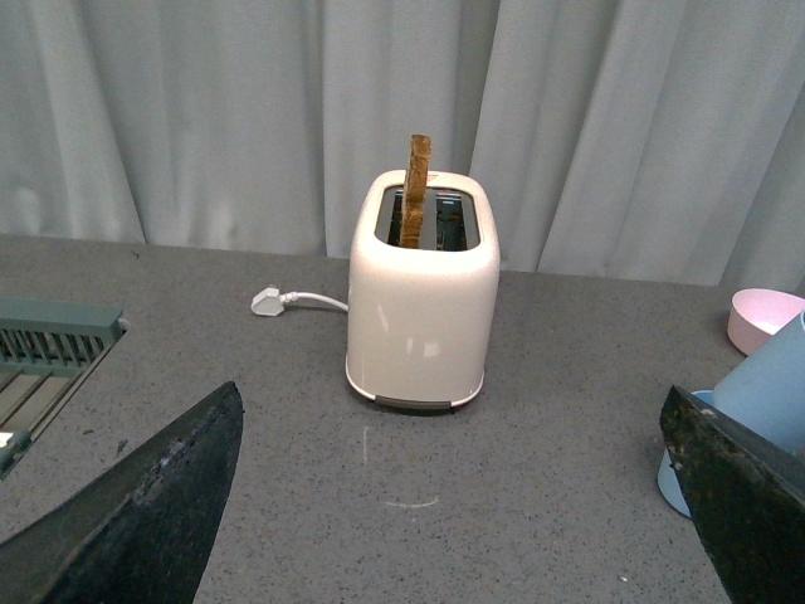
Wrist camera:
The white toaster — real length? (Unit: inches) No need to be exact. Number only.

10

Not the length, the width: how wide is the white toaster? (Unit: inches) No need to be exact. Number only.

5

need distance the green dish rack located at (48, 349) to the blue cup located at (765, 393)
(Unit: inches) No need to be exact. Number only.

28

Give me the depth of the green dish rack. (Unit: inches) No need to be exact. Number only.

23

